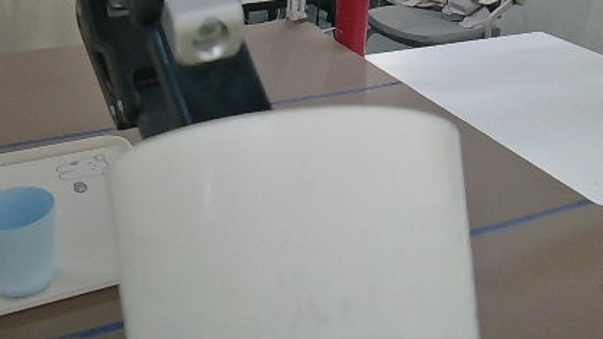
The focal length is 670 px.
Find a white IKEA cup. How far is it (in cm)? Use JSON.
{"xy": [296, 249], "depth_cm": 12.1}
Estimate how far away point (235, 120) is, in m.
0.13
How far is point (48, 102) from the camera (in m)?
1.05
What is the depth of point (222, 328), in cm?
12.3
